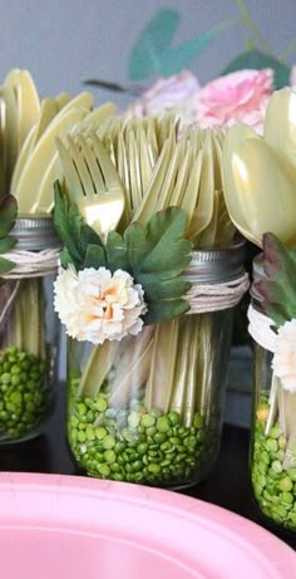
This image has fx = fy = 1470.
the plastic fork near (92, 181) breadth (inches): 1
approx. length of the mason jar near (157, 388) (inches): 5
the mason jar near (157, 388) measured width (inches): 3
